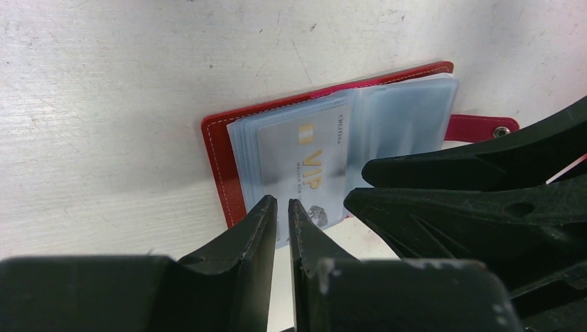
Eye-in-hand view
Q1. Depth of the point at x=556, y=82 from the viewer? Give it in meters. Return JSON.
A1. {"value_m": 0.256}

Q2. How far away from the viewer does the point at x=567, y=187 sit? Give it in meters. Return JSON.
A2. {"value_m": 0.108}

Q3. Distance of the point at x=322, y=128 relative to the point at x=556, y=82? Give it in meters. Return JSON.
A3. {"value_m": 0.237}

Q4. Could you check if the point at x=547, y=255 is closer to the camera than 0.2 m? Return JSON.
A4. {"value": true}

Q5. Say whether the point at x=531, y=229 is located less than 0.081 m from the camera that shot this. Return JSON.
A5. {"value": false}

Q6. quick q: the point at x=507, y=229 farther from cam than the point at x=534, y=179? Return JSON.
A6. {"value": false}

